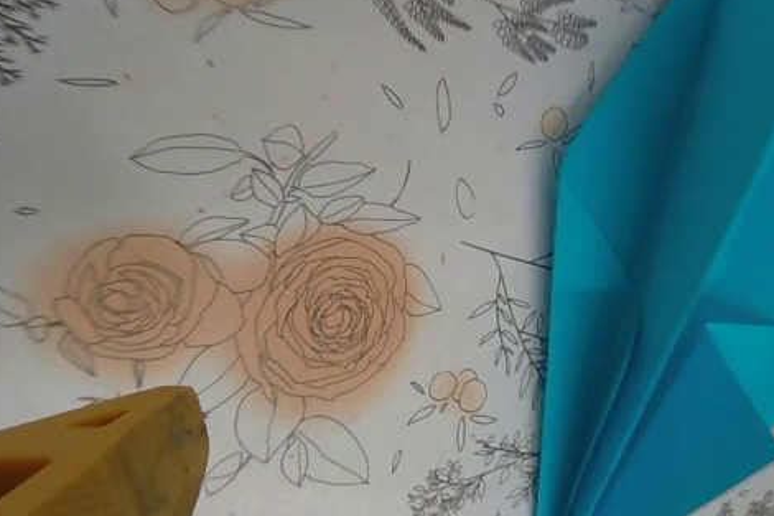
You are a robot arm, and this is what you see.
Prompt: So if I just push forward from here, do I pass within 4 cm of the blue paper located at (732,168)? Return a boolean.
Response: False

